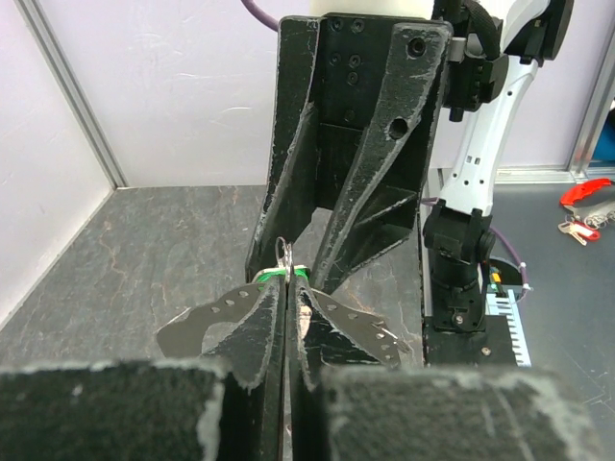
Operator: Please report the distance between the lens and the spot at pixel (x=187, y=61). In cm, please. Format: JSON
Robot: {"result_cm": 80.3}
Operator: is the spot at pixel (x=335, y=98) further away than 10 centimeters from cam
Format: JSON
Robot: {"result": true}
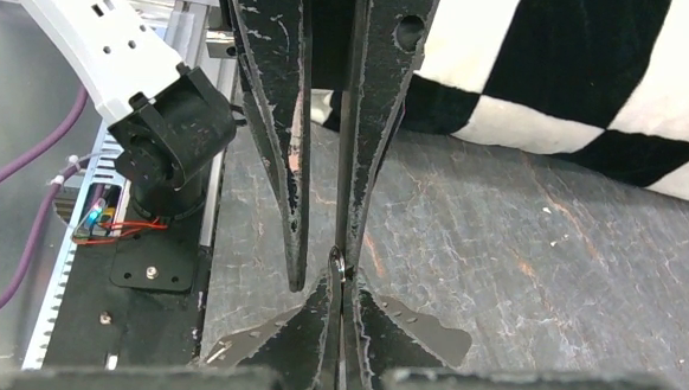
Operator: Please report the distance between the lens and the spot at pixel (x=128, y=46). In cm, please. Format: JSON
Robot: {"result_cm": 37.2}
Operator: is the spot at pixel (x=619, y=2) further away than 100 centimeters from cam
Format: JSON
Robot: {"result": false}
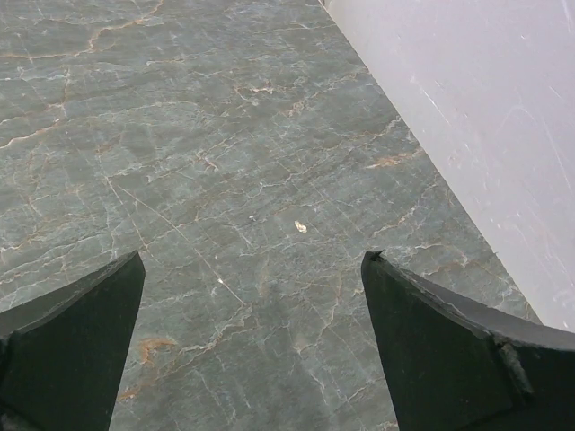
Operator: Please report the distance between the lens and the spot at pixel (x=421, y=305). In cm, please. Format: JSON
Robot: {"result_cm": 10.0}
Operator: is the spot at pixel (x=492, y=121) further away than 60 centimeters from cam
Format: JSON
Robot: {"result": false}
